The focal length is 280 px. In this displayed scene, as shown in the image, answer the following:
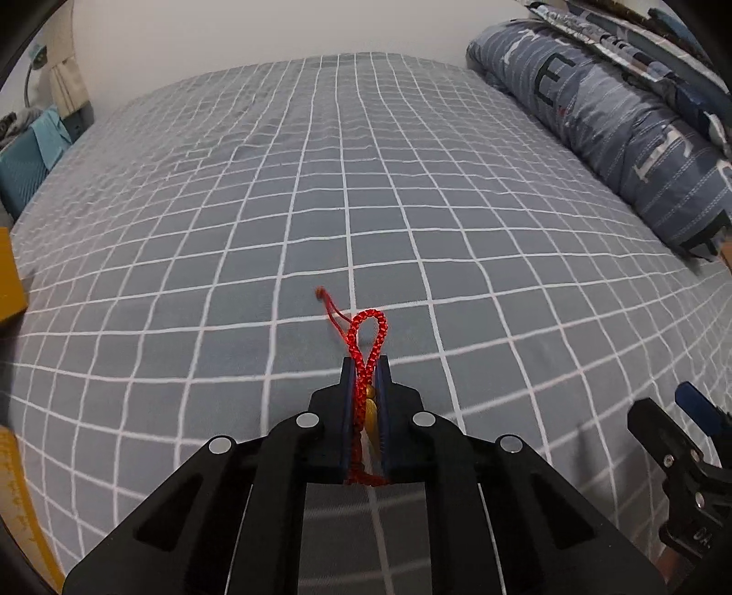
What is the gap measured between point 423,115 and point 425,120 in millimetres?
31

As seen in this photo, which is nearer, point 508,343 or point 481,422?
point 481,422

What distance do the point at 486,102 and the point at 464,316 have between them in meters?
0.66

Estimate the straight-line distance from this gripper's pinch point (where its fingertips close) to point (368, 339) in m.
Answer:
0.03

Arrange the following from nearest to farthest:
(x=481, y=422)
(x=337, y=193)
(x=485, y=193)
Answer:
(x=481, y=422) < (x=337, y=193) < (x=485, y=193)

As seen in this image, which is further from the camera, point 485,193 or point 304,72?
point 304,72

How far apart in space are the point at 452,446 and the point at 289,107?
0.58 m

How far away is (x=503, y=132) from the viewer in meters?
0.43

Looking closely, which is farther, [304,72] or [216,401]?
[304,72]

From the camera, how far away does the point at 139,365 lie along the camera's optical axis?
0.448 feet

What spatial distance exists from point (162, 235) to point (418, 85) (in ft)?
2.12

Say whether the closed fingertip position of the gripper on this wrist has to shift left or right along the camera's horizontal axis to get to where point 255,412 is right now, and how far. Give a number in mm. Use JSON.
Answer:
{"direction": "left", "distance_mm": 56}

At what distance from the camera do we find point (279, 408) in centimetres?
13.1

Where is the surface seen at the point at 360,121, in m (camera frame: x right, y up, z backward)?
(-0.005, 0.298, -0.400)

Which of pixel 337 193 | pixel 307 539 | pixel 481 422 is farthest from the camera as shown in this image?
pixel 337 193

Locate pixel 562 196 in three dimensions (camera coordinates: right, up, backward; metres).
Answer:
(0.275, 0.145, -0.300)

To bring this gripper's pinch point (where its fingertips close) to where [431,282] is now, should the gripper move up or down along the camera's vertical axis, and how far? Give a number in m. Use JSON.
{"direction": "up", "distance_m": 0.047}

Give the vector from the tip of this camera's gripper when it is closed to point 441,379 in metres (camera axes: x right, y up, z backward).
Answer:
(0.042, -0.008, -0.014)

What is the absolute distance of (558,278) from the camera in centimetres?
19.8

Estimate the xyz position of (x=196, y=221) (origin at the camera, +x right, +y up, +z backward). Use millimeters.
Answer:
(-160, 75, -227)

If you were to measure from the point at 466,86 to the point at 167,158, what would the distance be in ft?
2.38

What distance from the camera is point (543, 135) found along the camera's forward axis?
0.48 metres

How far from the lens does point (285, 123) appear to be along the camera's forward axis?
38.6 centimetres

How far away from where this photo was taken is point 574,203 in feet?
0.96

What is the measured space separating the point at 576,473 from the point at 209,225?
13.22 inches

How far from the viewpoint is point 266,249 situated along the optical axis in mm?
205

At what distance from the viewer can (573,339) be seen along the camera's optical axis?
16.0 cm
